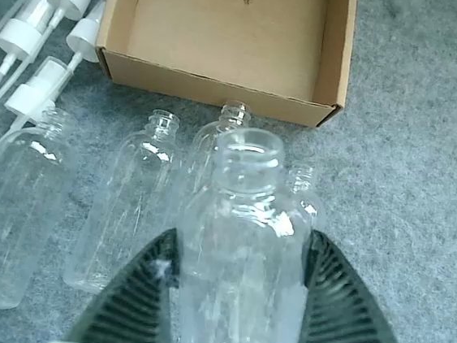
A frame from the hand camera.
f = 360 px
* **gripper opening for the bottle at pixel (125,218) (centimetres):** 4
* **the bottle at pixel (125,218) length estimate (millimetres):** 123
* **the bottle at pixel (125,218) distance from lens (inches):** 9
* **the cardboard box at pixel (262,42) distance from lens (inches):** 11
